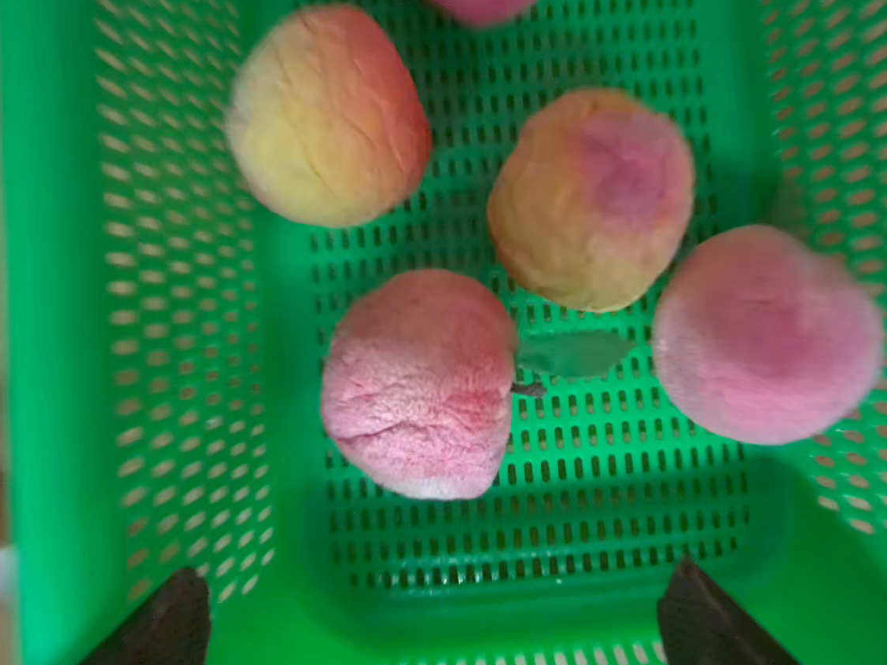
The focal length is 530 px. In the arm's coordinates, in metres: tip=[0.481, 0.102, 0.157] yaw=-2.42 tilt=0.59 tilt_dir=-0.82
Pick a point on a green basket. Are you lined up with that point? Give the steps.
Green basket: at (860, 16)
Where the gripper would land: (445, 499)
Offset right in the image ~ 0.137 m
Offset up in the image ~ 0.146 m
Image right, in the arm's axes = (cos(yaw), sin(yaw)) = (cos(-2.42), sin(-2.42)) = (-0.751, -0.661)
Image up, in the arm's axes = (-sin(yaw), cos(yaw)) = (0.661, -0.751)
Move = offset right * image right + offset up * image up = 0.137 * (-0.751, -0.661) + 0.146 * (0.661, -0.751) = (-0.006, -0.200) m
New position = tip + move = (0.481, 0.102) + (-0.006, -0.200) = (0.475, -0.098) m
Length of the move = sqrt((-0.006)**2 + (-0.200)**2) = 0.200 m
Lined up (within 0.02 m)? 0.200 >= 0.02, so no
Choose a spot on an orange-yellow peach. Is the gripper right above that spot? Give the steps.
Orange-yellow peach: at (331, 140)
Where the gripper would land: (445, 499)
Offset right in the image ~ -0.036 m
Offset up in the image ~ 0.102 m
Image right, in the arm's axes = (cos(yaw), sin(yaw)) = (cos(-2.42), sin(-2.42)) = (-0.751, -0.661)
Image up, in the arm's axes = (-sin(yaw), cos(yaw)) = (0.661, -0.751)
Move = offset right * image right + offset up * image up = -0.036 * (-0.751, -0.661) + 0.102 * (0.661, -0.751) = (0.094, -0.053) m
New position = tip + move = (0.481, 0.102) + (0.094, -0.053) = (0.575, 0.049) m
Length of the move = sqrt(0.094**2 + (-0.053)**2) = 0.108 m
Lined up (within 0.02 m)? 0.108 >= 0.02, so no
